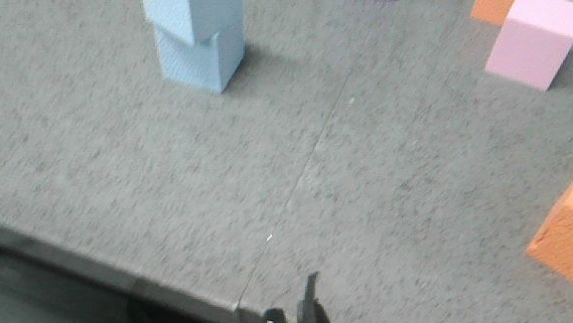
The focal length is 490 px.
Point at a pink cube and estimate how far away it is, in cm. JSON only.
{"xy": [539, 31], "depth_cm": 44.0}
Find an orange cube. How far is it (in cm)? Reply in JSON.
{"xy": [570, 242], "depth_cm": 33.1}
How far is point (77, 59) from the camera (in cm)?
48.3
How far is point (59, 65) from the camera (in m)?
0.477
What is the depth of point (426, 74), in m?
0.489
